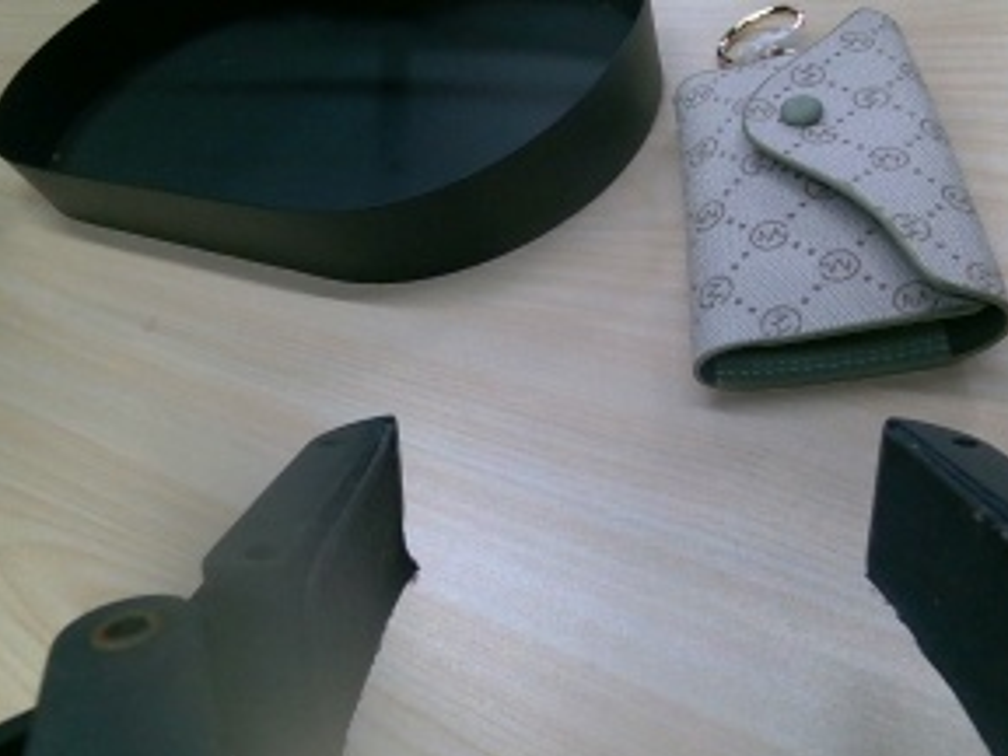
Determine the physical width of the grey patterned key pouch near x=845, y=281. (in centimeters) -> 6.2
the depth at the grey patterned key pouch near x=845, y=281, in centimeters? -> 16.1
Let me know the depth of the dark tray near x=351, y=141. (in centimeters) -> 27.9
